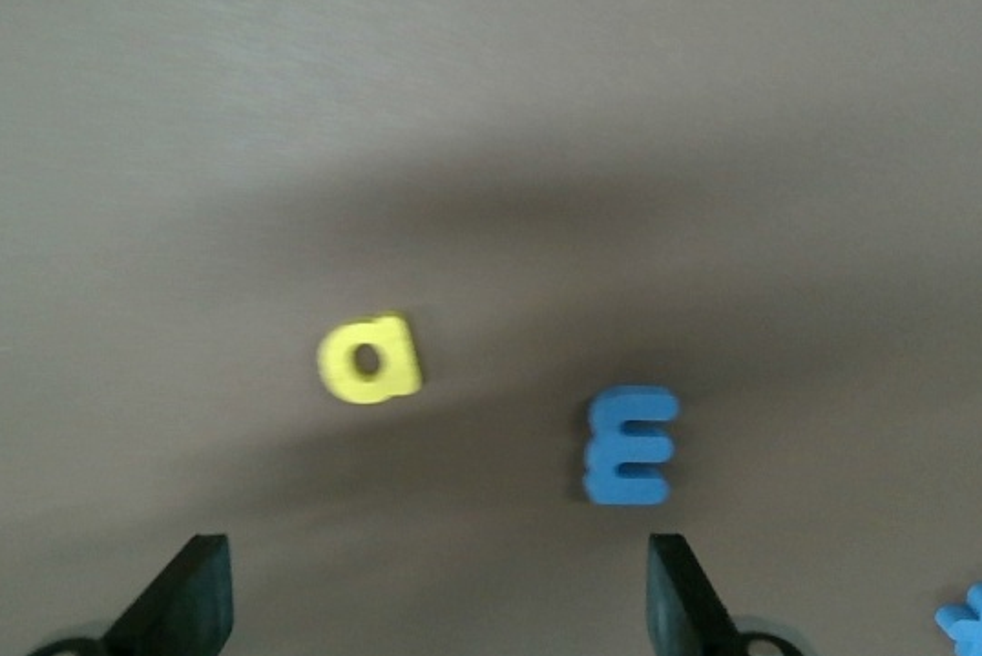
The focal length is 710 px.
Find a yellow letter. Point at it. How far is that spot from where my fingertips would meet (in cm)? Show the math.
Where the fingertips would meet: pixel (441, 549), depth ≈ 16.4 cm
Yellow letter: pixel (384, 333), depth ≈ 20.3 cm
Ahead = object depth − fingertip depth = 20.3 − 16.4 = 3.9 cm
Right of the fingertips ≈ -1.9 cm
Down from the fingertips ≈ -4.8 cm
Straight-line distance = √(ahead² + right² + down²) = √(3.9² + (-1.9)² + (-4.8)²) = 6.5 cm
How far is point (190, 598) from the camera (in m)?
0.129
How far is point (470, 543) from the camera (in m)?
0.226
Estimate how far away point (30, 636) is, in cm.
22.2
